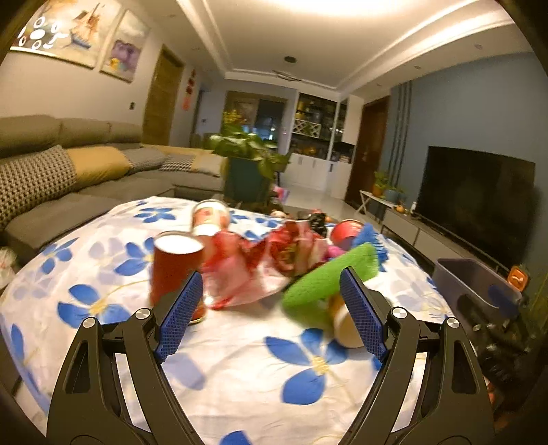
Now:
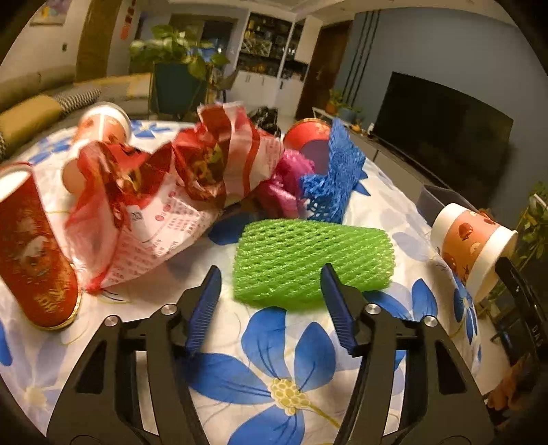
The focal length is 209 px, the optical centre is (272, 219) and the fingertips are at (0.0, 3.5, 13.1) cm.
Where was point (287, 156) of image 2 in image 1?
[330, 249]
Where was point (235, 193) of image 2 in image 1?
[300, 270]
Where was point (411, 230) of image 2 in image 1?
[412, 293]
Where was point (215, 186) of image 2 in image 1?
[291, 265]
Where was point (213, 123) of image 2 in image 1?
[290, 230]
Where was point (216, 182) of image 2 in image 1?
[292, 262]
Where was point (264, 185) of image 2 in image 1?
[316, 265]
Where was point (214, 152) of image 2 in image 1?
[292, 247]
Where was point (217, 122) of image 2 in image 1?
[293, 229]
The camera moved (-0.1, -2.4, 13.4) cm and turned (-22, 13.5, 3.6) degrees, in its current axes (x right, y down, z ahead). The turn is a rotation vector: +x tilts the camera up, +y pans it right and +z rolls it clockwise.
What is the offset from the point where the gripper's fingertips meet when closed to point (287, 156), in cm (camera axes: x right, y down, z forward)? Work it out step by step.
Match in image 1: (330, 249)
Lens distortion: small
Corrected for the turn = (330, 249) rotated by (22, -13.5, -3.6) degrees = (279, 165)
Parallax in y = 165 − 156 = 9 px, too small to triangulate
Depth ≈ 17.7 cm
Right of the camera ≈ 1.4 cm
Down from the camera ≈ -5.5 cm
From the fingertips = (right, down, depth) − fingertips = (1.4, -5.5, 17.7) − (0.0, 3.5, 13.1) = (1.4, -9.0, 4.6) cm
Is that point where the fingertips would close? no
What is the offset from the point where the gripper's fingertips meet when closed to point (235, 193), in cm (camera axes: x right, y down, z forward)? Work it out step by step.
Match in image 1: (300, 270)
Lens distortion: too large to triangulate
Depth ≈ 15.4 cm
Right of the camera = (x − centre x) × depth ÷ focal length = (235 − 272) × 15.4 ÷ 209 = -2.7 cm
Down from the camera = (y − centre y) × depth ÷ focal length = (193 − 219) × 15.4 ÷ 209 = -1.9 cm
From the fingertips = (right, down, depth) − fingertips = (-2.7, -1.9, 15.4) − (0.0, 3.5, 13.1) = (-2.7, -5.4, 2.3) cm
Is that point where the fingertips would close? no
